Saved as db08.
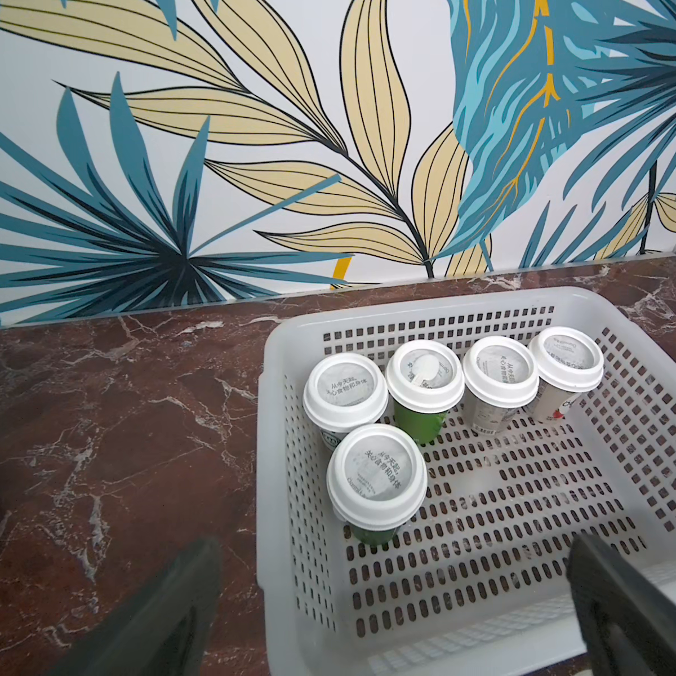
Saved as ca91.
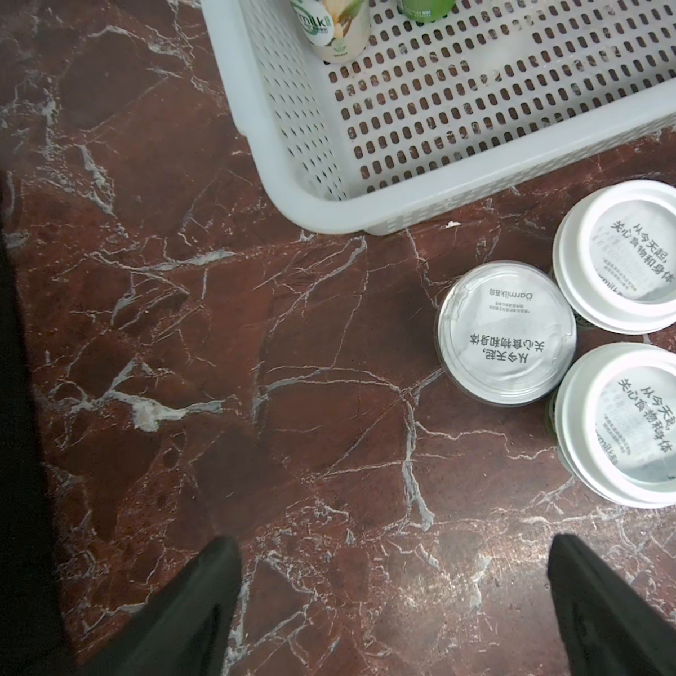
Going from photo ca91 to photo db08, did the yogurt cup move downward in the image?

yes

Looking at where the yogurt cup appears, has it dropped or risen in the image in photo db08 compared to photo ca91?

dropped

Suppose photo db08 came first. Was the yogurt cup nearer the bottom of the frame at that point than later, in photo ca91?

yes

